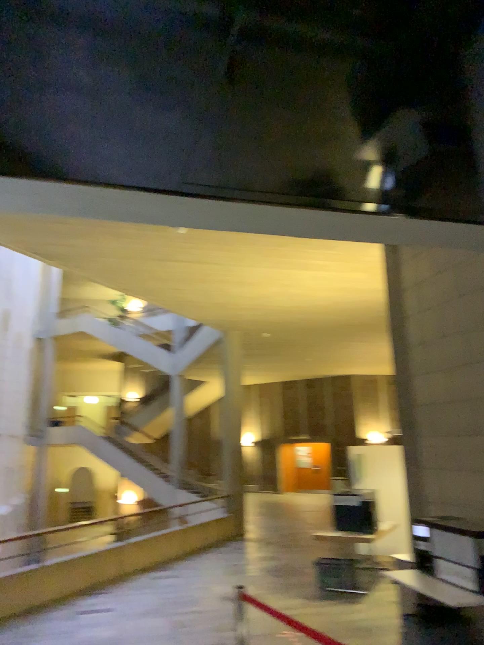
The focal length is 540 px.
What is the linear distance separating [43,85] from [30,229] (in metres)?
1.08

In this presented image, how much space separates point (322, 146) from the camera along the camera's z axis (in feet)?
6.11

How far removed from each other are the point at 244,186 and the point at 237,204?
0.44ft

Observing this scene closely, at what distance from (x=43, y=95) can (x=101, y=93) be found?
0.56 ft

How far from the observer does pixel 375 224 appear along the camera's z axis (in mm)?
2516

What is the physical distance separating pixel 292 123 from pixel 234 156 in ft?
1.01

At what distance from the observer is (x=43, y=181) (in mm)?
2082

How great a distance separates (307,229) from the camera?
99.1 inches

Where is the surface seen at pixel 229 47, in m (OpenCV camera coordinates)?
(-0.03, -0.71, 1.43)

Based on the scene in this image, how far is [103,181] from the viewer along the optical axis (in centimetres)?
208

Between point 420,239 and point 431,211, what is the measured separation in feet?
0.48

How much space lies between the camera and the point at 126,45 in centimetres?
139

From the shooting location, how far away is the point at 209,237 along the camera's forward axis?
102 inches

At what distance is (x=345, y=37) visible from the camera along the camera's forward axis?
4.52 ft

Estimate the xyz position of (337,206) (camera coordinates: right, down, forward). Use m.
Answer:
(0.43, -0.48, 2.37)

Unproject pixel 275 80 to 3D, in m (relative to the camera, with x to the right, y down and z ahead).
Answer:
(0.10, -0.67, 1.54)

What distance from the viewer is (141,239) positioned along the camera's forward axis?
101 inches
